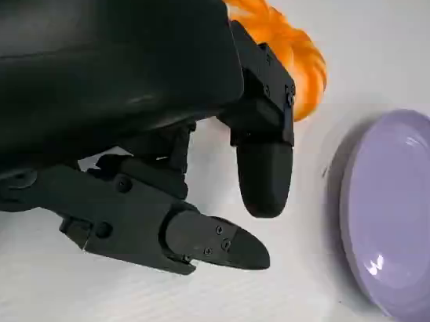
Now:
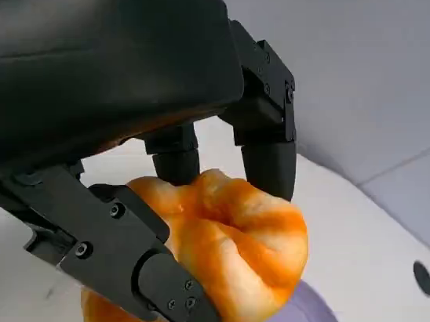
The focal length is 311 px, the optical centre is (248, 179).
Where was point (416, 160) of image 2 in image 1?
out of view
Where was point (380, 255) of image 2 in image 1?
out of view
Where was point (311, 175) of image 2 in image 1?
out of view
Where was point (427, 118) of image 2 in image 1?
out of view
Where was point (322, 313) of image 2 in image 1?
out of view
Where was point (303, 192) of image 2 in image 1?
out of view
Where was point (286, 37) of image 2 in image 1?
out of view
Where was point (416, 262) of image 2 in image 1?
out of view
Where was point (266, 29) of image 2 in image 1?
out of view
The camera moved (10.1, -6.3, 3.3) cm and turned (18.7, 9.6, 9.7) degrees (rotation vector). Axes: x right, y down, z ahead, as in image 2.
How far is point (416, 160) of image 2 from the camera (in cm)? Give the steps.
In image 1: out of view, so can't triangulate
Depth by eye: about 49.5 cm
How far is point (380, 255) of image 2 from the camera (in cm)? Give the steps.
In image 1: out of view, so can't triangulate
Depth by eye: about 47.2 cm
